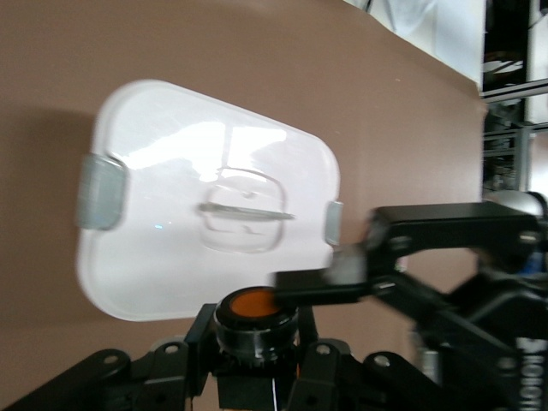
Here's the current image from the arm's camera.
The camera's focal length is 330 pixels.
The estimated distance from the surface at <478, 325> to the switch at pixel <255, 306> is 0.121 m.
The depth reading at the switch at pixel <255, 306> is 0.131 m.
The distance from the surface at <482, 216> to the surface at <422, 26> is 0.964 m.
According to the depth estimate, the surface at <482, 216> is 0.144 m from the camera.
